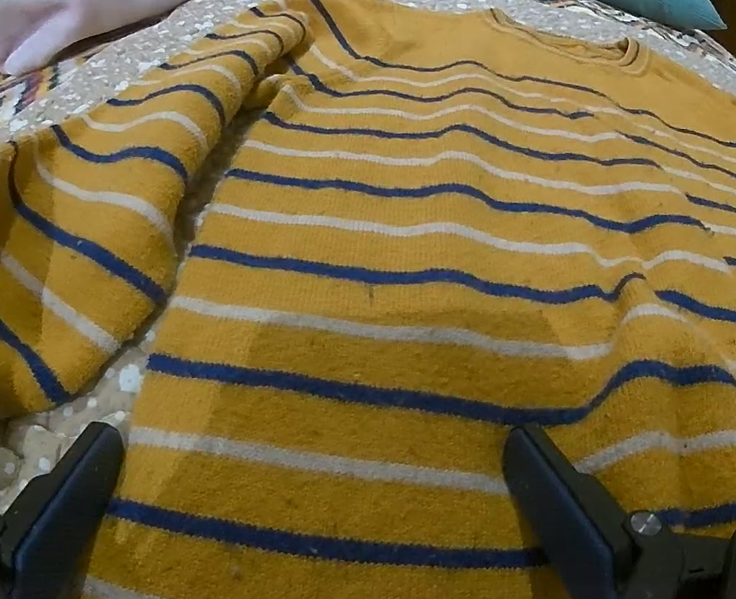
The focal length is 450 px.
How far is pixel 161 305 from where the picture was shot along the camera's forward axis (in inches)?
5.02

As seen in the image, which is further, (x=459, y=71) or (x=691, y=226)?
(x=459, y=71)

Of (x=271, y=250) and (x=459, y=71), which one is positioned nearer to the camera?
(x=271, y=250)

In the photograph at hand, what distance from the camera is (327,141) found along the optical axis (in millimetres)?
179

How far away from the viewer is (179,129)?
0.147 m

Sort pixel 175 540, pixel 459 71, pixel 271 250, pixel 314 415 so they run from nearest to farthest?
pixel 175 540 → pixel 314 415 → pixel 271 250 → pixel 459 71

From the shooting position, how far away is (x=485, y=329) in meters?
0.125

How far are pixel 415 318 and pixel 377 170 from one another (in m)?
0.068

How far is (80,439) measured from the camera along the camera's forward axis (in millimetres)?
84

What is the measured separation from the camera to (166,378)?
10.8 cm

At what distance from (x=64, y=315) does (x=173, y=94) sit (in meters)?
0.104

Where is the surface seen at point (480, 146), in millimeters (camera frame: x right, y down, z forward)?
(48, -63, 176)

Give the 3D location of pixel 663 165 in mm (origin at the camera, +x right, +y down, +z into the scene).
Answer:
(155, -67, 188)

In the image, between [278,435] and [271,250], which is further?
[271,250]

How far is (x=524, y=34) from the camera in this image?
0.298 meters

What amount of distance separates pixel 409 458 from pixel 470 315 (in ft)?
0.149

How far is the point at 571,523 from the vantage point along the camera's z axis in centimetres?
7.4

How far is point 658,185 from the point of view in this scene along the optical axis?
161 millimetres

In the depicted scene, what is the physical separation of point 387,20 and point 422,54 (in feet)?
0.188

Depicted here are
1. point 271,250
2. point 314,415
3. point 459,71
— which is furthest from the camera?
point 459,71

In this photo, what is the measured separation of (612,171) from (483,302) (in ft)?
0.339

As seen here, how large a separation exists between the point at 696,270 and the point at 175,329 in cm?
17.8

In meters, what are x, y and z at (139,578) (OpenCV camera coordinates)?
(-0.048, 0.062, 0.075)
